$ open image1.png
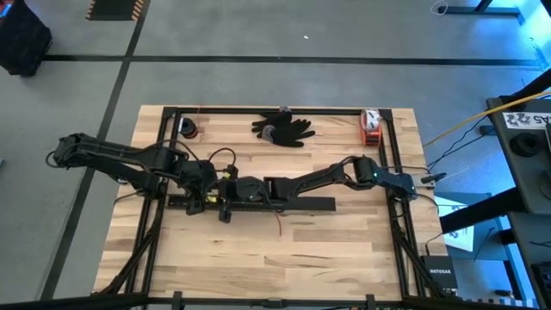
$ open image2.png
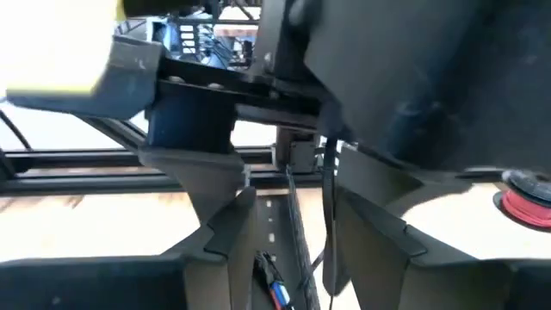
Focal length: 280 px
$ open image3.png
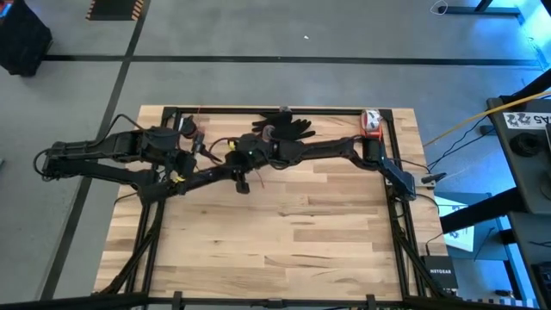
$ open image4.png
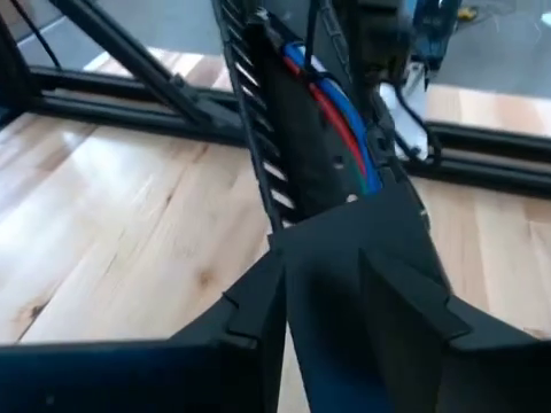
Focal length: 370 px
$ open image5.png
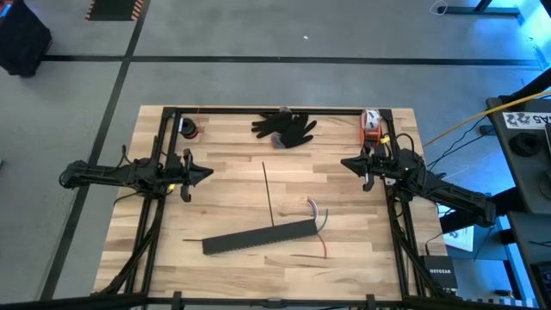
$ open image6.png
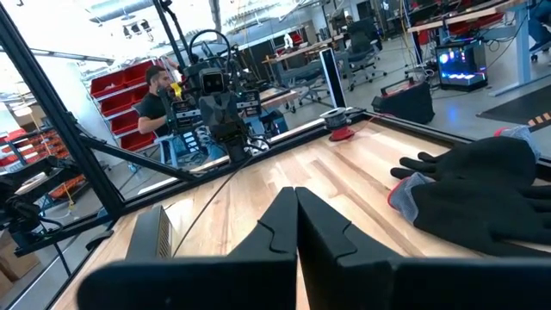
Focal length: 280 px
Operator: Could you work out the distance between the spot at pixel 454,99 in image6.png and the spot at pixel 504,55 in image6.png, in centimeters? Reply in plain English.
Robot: I'd say 70.6cm.
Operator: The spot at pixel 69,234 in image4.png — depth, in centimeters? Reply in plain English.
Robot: Maybe 31.9cm.
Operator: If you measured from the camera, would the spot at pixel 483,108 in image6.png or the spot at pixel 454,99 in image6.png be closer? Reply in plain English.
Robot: Pretty sure it's the spot at pixel 483,108 in image6.png.
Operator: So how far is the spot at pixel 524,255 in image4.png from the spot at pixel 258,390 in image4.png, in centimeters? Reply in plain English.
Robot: Somewhere around 31.6cm.
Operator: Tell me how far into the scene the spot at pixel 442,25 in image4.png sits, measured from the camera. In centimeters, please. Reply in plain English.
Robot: It's roughly 207.9cm from the lens.
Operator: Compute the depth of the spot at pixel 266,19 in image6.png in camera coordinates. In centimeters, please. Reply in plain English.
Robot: Estimated at 482.7cm.
